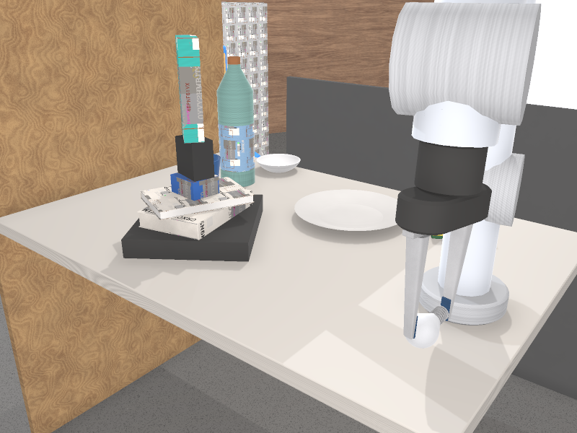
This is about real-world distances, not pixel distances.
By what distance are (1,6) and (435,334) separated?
1.055m

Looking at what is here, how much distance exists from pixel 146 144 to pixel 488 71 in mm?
1159

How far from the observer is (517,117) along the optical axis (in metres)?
0.468

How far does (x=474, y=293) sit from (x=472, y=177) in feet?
1.211

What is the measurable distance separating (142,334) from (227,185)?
70.2cm

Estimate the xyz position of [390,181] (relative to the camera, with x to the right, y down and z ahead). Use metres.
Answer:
(0.320, -0.110, 1.740)

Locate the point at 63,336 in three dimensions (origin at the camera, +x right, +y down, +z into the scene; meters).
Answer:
(-0.573, 0.305, 1.409)

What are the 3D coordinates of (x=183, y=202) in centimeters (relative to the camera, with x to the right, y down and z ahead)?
(-19.8, -2.7, 104.8)

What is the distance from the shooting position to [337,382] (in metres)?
0.699

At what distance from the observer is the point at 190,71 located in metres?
0.972

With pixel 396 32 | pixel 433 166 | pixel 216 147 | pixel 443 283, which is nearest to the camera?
pixel 396 32

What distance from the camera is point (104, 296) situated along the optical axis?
4.859 feet

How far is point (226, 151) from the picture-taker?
136.1cm

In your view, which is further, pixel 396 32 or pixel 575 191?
pixel 575 191

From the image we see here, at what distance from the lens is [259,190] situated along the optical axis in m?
1.370

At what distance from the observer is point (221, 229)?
1046 millimetres

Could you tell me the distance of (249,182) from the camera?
1397 mm

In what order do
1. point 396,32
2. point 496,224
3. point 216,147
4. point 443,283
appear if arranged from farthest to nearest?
1. point 216,147
2. point 443,283
3. point 496,224
4. point 396,32

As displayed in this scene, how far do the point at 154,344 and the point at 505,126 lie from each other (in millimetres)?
1271

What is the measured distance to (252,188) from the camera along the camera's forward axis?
1380 mm

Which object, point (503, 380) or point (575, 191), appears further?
point (575, 191)

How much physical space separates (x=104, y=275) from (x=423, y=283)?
537 mm
